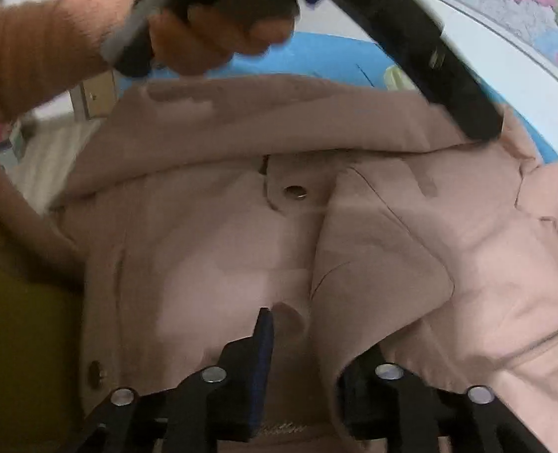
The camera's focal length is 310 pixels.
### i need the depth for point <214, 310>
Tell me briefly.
The distance between the lens and point <214, 310> is 6.8 inches.

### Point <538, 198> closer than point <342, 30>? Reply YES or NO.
YES

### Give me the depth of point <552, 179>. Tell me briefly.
The depth of point <552, 179> is 11.4 inches.

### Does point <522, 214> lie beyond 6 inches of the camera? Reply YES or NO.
YES

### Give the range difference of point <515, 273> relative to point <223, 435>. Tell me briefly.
The range offset of point <515, 273> beyond point <223, 435> is 5.9 inches.

